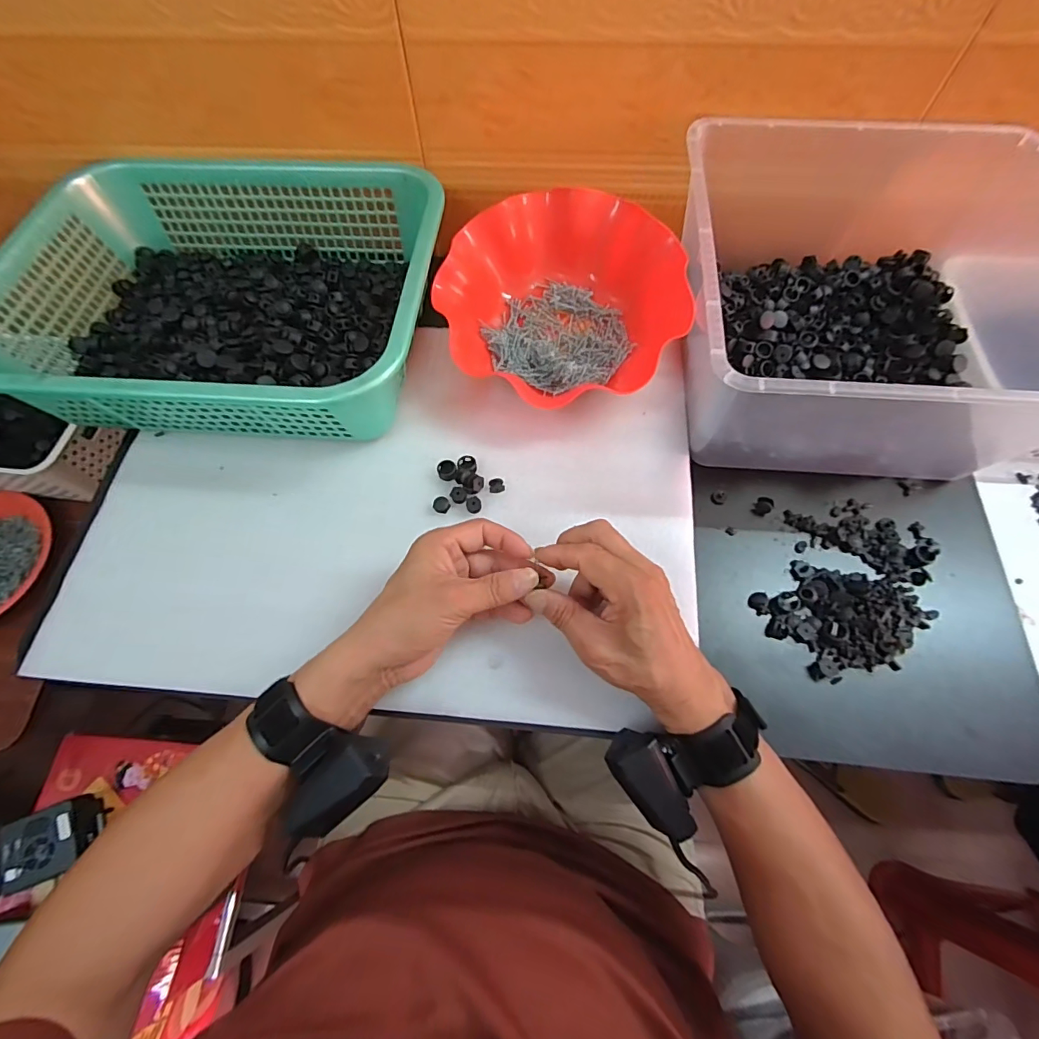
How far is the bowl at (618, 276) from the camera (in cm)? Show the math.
Edges: (432, 298), (694, 298)
Real span ~ 24.9 cm
Span in pixels = 694 - 432 = 262 px
Focal length ~ 490 px
Distance from the camera = focal length * real span / span in pixels = 490 * 24.9 / 262 = 46.6 cm
